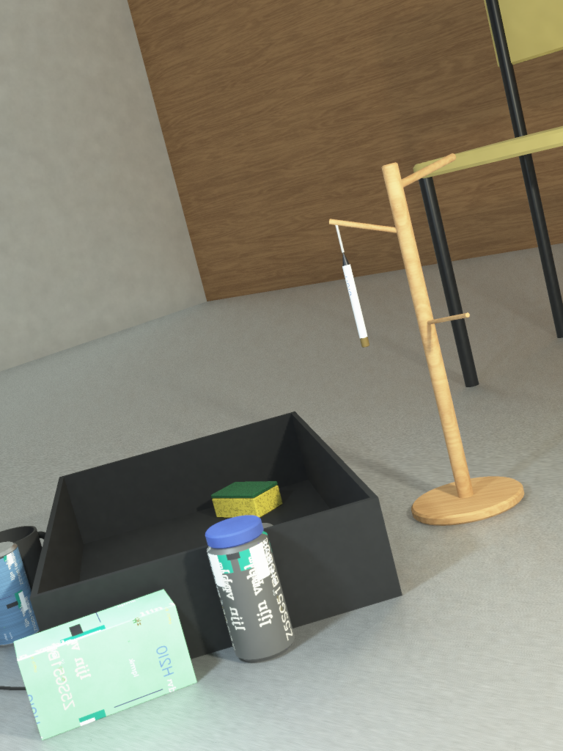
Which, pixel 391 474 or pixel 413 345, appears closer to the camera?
pixel 391 474

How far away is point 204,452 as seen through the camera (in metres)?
1.81

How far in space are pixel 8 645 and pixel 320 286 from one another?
381.0 centimetres

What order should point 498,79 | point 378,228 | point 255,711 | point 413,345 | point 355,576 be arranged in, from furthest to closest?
point 498,79 → point 413,345 → point 378,228 → point 355,576 → point 255,711

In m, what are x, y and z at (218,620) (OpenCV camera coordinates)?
(-0.070, 0.275, 1.231)

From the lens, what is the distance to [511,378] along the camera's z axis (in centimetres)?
222.0

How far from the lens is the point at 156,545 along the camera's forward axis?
1688 mm

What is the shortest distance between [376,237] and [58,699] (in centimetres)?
402.6

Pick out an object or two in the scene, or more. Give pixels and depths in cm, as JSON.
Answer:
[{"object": "jar", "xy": [249, 588], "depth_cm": 115.9}, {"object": "sponge", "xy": [247, 499], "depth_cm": 169.3}]

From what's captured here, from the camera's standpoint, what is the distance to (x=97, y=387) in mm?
3629

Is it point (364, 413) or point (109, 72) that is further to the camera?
point (109, 72)

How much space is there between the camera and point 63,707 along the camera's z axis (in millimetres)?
1126

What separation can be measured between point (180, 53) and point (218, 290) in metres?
1.21

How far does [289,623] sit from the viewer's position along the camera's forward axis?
1194mm

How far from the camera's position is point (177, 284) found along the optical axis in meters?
5.74

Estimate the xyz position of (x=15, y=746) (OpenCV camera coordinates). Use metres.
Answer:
(-0.272, 0.380, 1.125)

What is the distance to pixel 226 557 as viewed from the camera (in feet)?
3.79

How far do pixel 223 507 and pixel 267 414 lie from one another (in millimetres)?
765
